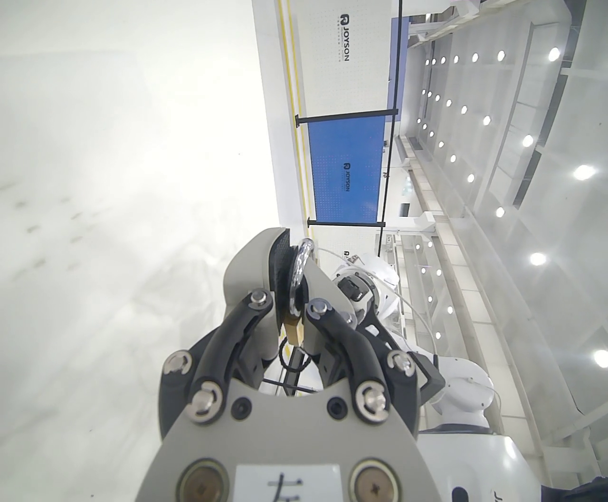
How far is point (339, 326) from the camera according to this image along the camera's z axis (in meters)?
0.083

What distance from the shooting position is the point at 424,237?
5.834 meters

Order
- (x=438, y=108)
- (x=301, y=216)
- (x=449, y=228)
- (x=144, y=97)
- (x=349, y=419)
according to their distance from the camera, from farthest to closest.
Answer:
(x=438, y=108) > (x=449, y=228) > (x=301, y=216) > (x=144, y=97) > (x=349, y=419)

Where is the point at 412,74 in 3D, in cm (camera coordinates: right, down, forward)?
(315.8, -483.9, 591.4)

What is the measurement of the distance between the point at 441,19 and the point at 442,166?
327.7 cm

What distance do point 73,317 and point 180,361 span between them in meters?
0.177

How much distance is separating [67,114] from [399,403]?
26.2 centimetres

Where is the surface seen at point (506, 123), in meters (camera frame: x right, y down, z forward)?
(3.853, -2.350, 3.868)

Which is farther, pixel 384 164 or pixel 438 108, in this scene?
pixel 438 108

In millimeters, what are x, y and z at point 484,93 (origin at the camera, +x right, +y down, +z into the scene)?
(3896, -3283, 4367)

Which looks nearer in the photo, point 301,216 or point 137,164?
point 137,164

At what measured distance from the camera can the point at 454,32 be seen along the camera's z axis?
489.8cm

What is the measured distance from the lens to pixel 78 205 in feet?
0.560

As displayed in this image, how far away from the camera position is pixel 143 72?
0.207 meters

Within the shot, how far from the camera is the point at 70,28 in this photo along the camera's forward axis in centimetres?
14.0

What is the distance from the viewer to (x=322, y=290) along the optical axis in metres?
0.111

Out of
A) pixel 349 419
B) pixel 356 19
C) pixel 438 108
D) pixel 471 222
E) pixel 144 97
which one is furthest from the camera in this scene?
pixel 438 108

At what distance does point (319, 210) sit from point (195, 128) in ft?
9.779

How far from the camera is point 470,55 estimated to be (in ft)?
15.184

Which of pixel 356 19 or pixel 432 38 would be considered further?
pixel 432 38

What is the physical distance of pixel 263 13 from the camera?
170.1 cm

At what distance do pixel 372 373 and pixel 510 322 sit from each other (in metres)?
5.310

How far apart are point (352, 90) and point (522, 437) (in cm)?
521.4
